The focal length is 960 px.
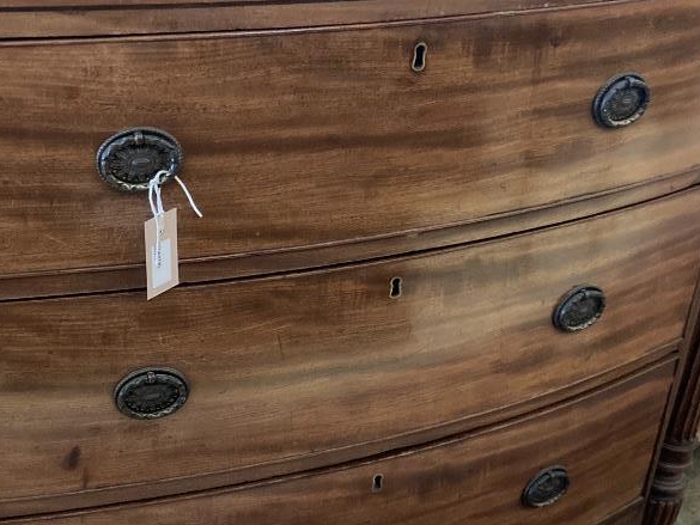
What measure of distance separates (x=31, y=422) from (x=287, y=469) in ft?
1.03

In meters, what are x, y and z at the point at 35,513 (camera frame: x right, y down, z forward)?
(-0.35, 0.28, 1.03)

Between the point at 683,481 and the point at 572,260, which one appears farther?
the point at 683,481

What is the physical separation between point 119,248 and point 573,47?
20.6 inches

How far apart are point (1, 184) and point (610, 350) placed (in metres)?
0.85

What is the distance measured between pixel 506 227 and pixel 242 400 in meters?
0.36

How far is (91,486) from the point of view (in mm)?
1038

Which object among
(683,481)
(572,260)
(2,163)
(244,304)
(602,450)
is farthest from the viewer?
(683,481)

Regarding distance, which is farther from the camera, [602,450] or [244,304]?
[602,450]

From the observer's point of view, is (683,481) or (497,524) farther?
(683,481)

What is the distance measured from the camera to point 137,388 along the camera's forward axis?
1.00 m

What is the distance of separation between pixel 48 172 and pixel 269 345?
31cm

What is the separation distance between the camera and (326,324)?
107cm

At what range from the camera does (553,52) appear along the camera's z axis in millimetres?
1044

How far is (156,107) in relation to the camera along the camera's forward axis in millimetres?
873

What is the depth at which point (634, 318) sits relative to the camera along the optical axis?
134 centimetres

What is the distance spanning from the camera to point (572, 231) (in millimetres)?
1192

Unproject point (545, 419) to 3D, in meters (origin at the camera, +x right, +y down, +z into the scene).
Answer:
(0.26, 0.21, 1.32)

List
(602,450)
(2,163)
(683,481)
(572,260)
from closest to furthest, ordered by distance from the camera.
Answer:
1. (2,163)
2. (572,260)
3. (602,450)
4. (683,481)

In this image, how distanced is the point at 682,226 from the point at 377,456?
0.51m

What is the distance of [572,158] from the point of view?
1133mm

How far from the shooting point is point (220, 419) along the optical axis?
1061 mm

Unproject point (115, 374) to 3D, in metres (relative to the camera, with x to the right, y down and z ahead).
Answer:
(-0.25, 0.12, 0.99)
